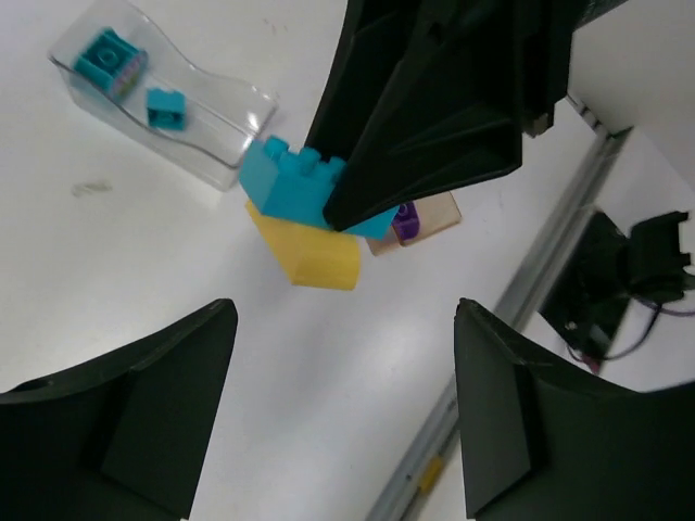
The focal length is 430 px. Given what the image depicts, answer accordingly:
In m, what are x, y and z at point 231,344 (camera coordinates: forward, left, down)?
(0.147, 0.040, 0.028)

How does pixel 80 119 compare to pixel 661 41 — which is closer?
pixel 80 119

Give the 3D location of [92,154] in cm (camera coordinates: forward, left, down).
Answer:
(37.0, 22.3, -9.6)

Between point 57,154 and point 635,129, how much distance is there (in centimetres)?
77.3

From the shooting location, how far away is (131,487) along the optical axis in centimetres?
8.4

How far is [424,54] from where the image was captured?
13.7 centimetres

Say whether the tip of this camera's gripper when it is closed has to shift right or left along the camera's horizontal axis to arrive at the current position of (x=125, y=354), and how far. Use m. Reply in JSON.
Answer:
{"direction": "left", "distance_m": 0.044}

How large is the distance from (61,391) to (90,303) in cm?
32.0

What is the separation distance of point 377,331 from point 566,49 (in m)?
0.329

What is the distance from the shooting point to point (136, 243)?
1.212 feet

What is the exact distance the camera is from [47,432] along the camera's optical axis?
0.202 ft

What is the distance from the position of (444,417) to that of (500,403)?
15.26 inches

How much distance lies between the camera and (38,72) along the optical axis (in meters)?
0.367

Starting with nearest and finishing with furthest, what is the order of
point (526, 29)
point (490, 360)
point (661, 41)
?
point (490, 360) < point (526, 29) < point (661, 41)

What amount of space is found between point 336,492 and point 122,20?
489mm

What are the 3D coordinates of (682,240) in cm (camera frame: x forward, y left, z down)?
(44.9, -35.7, -2.6)

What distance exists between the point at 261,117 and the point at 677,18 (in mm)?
547

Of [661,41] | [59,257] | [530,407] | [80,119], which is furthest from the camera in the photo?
[661,41]

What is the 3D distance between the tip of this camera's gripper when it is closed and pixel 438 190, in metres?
0.070

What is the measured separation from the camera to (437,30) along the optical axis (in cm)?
13.4

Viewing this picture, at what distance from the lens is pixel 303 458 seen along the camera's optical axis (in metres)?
0.387

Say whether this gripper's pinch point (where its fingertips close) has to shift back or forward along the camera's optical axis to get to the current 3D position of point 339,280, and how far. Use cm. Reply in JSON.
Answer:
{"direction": "forward", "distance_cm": 3.0}

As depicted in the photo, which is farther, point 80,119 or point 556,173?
point 556,173

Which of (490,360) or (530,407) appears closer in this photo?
(530,407)

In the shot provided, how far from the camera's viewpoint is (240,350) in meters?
0.385

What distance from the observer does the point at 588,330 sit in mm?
538

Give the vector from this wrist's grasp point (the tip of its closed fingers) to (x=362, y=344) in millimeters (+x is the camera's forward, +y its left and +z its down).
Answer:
(281, -21, 64)
